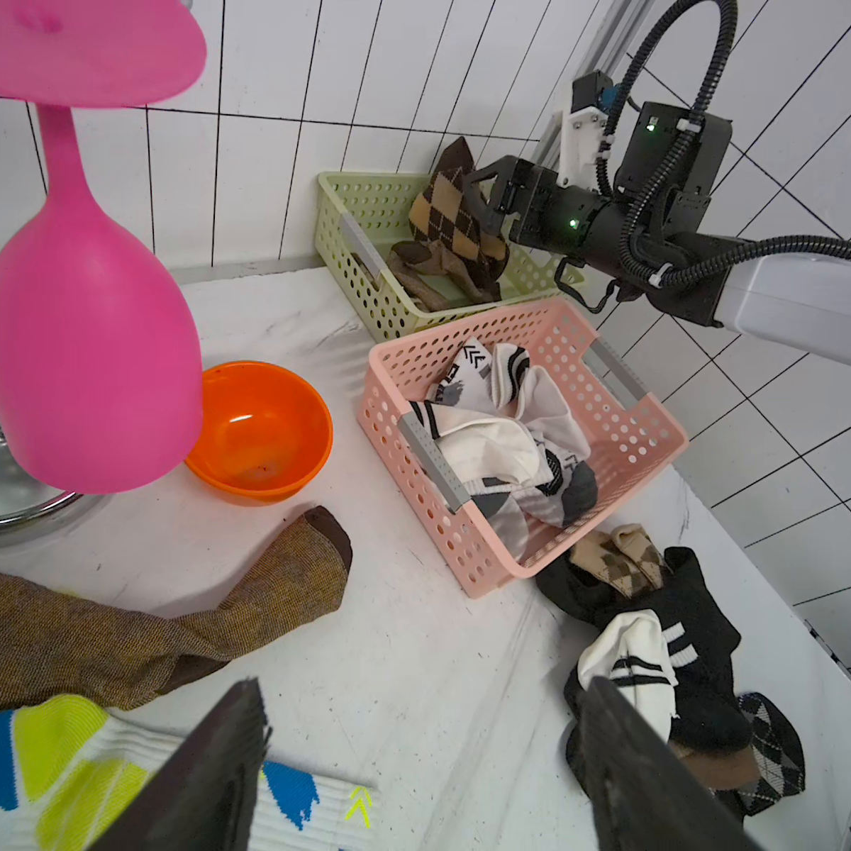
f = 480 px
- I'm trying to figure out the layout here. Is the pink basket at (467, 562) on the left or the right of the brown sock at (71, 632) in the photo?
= right
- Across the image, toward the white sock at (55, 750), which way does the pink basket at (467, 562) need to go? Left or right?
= left
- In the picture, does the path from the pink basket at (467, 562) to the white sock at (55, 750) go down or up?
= down
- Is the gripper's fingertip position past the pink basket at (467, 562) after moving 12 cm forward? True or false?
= false
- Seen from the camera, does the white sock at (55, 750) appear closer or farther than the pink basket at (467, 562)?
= closer
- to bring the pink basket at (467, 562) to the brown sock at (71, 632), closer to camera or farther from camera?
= closer
